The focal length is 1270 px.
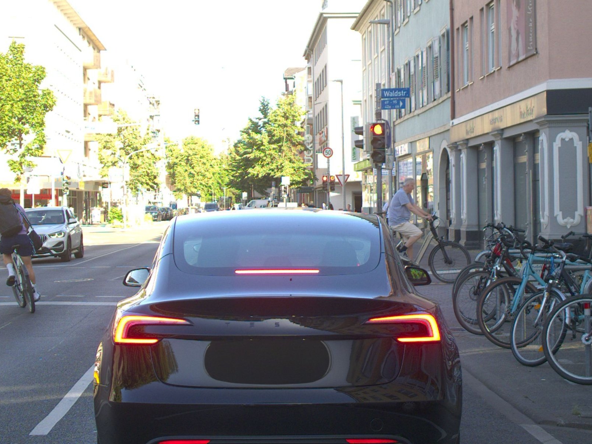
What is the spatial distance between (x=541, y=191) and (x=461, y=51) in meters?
11.3

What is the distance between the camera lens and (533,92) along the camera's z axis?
29696 millimetres

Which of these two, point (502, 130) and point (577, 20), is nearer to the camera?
point (577, 20)

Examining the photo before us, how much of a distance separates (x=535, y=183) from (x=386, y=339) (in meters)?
27.2

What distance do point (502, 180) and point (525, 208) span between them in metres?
2.91

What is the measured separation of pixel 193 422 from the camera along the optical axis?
18.7 feet

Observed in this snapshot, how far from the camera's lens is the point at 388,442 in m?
5.75

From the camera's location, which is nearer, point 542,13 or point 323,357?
point 323,357

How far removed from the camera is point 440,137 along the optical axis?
147 ft

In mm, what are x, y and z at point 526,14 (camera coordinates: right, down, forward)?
(5518, -4928, 30444)

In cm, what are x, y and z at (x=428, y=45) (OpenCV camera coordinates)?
(499, -661, 4792)

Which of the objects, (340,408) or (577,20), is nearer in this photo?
(340,408)

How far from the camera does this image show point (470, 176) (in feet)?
128

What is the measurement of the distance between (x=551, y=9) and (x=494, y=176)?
31.9ft

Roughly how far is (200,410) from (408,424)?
0.95 m

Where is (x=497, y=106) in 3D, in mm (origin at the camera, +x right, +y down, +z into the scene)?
(5380, -3059, 33918)

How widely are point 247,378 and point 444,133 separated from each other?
127 ft

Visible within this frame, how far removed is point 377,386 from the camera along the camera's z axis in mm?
5639

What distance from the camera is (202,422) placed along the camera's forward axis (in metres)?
5.70

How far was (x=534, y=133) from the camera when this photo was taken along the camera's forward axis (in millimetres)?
30125

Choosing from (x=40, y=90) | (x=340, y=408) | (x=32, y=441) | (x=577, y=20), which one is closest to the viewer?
(x=340, y=408)

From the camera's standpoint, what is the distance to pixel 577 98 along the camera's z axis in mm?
27137

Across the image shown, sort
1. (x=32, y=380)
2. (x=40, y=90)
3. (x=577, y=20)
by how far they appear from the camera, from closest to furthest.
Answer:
(x=32, y=380)
(x=577, y=20)
(x=40, y=90)
